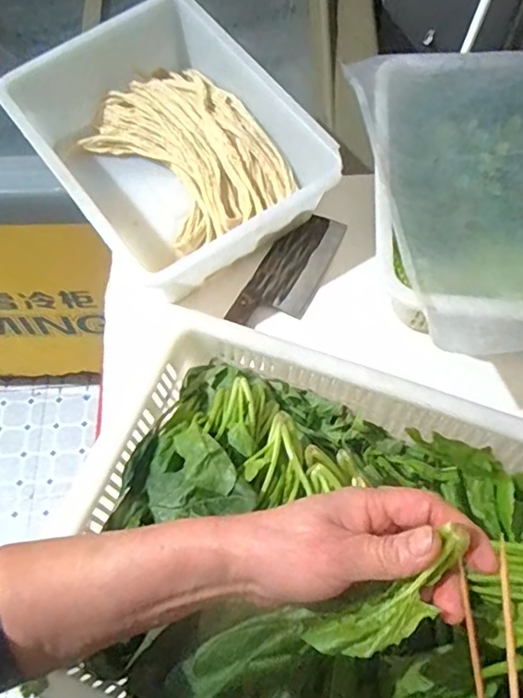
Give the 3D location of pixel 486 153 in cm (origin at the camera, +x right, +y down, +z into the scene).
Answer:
(30.3, -26.4, 77.6)

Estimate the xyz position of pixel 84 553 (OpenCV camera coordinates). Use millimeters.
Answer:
(-108, 125, 357)

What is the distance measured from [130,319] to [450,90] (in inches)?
21.77

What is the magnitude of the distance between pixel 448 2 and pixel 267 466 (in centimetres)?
92.8

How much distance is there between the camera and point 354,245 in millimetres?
841

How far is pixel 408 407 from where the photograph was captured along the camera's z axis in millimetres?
600

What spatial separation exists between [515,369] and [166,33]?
27.80 inches

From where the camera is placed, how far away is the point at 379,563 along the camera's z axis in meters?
0.31

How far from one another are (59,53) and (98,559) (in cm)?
73.1

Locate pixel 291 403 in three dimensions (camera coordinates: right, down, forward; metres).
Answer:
(0.032, 0.060, 0.640)

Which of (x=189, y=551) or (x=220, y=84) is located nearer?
(x=189, y=551)

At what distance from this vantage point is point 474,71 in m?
0.83

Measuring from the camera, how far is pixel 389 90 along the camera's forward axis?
2.678 feet

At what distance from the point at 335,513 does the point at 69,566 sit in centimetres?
16.4

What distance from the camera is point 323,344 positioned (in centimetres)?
76.9

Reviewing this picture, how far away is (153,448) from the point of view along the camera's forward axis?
59.4 centimetres

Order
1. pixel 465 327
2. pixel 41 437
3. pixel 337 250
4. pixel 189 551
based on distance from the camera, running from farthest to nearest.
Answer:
1. pixel 41 437
2. pixel 337 250
3. pixel 465 327
4. pixel 189 551

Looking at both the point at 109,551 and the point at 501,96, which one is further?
the point at 501,96

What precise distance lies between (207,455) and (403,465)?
0.749ft

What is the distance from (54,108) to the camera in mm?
843

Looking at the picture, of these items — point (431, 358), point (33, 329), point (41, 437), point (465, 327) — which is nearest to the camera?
point (465, 327)

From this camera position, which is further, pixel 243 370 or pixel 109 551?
pixel 243 370

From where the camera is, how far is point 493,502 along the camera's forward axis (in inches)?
24.60
